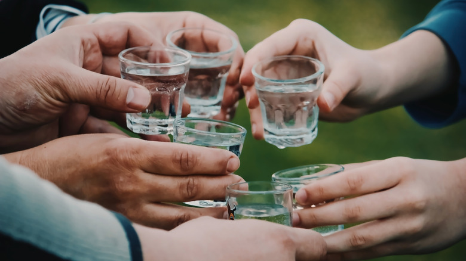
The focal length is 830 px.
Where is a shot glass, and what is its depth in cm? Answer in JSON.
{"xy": [289, 98], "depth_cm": 56.6}
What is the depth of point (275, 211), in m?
0.481
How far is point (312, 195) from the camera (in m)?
0.516
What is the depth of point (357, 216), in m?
0.518
